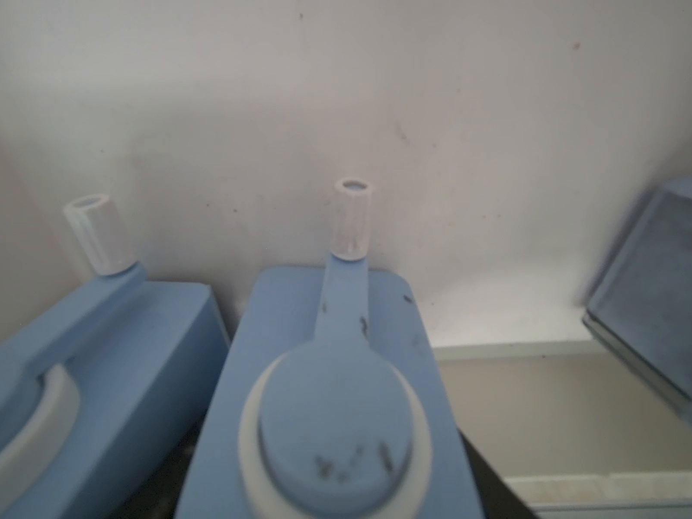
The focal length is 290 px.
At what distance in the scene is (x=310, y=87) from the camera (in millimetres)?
78

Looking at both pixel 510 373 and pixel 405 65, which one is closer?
pixel 405 65

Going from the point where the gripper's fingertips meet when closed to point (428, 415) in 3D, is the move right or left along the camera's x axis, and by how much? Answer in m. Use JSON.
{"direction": "right", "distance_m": 0.026}

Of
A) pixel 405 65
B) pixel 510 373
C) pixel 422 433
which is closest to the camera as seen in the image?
pixel 422 433

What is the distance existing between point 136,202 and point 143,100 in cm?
3.1

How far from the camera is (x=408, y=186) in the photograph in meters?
0.095

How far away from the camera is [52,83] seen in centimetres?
7.2

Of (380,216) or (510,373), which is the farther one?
(510,373)

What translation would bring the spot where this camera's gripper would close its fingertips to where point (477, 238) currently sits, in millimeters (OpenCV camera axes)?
(53, -55, 11)

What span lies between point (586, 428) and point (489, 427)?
37 mm

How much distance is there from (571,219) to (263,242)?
0.351 ft

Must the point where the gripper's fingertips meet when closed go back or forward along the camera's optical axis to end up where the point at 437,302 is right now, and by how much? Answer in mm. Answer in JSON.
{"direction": "forward", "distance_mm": 25}

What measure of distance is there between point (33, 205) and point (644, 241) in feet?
0.654

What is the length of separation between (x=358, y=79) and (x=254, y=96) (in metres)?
0.029

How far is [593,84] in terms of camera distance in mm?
85

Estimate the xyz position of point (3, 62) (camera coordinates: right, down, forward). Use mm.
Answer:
(-92, -49, 69)

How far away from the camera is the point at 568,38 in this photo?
0.079 m

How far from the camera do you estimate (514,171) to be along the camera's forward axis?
96mm

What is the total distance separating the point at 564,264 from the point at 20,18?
0.592 feet

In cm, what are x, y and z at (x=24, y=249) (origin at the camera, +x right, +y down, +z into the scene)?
(-10.6, -0.3, 8.7)

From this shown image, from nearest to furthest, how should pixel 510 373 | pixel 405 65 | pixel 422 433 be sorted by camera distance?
pixel 422 433, pixel 405 65, pixel 510 373

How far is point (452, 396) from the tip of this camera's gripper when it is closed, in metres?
0.064

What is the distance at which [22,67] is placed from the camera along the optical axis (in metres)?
0.070

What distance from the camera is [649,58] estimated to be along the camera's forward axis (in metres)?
0.083

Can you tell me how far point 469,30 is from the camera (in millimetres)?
75

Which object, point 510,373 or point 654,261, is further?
point 510,373

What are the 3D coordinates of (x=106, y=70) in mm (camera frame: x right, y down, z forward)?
(-65, -48, 72)
